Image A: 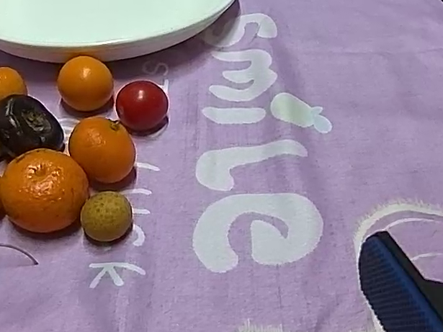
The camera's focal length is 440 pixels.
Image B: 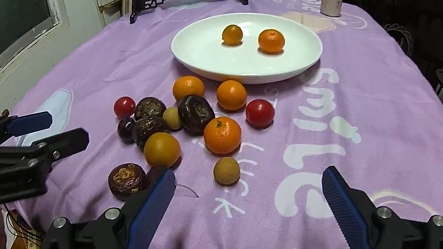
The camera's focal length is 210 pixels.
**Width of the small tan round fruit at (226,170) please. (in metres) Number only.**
0.024

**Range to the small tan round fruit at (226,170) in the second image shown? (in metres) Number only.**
0.177

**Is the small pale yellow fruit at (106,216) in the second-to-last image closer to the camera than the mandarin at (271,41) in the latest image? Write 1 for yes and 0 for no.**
1

